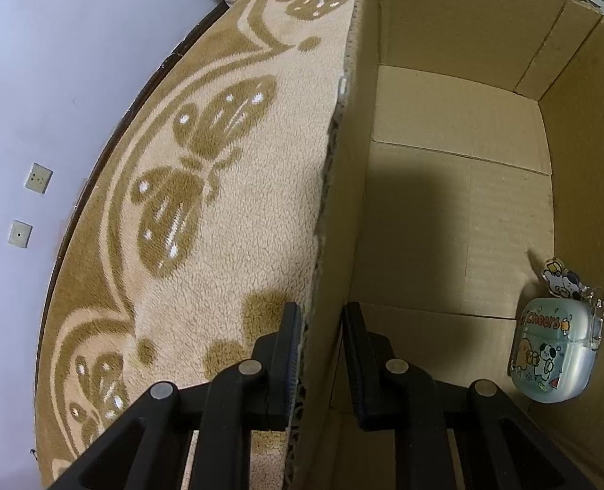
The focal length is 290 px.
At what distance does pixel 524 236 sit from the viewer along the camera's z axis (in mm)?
140

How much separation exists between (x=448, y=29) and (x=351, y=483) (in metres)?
0.288

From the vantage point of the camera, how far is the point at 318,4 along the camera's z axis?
0.240 metres

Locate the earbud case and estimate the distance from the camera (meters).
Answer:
[550, 353], 0.095 meters

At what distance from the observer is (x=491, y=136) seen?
0.154 metres

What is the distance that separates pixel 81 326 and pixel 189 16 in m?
1.113

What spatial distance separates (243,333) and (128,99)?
1045 mm

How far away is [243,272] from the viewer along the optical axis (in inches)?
7.47

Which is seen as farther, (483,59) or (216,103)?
(216,103)

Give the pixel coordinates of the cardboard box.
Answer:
[338,221]

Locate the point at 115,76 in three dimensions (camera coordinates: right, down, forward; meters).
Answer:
(-0.648, -0.562, 0.716)

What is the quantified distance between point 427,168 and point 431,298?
7.7cm

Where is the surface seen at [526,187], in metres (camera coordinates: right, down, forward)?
(0.145, -0.037, 0.144)

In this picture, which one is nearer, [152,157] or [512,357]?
[512,357]

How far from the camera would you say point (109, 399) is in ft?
0.698

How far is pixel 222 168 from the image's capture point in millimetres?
216

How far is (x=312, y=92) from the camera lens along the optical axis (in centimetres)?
20.7

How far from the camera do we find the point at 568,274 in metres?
0.109

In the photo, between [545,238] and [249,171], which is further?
[249,171]
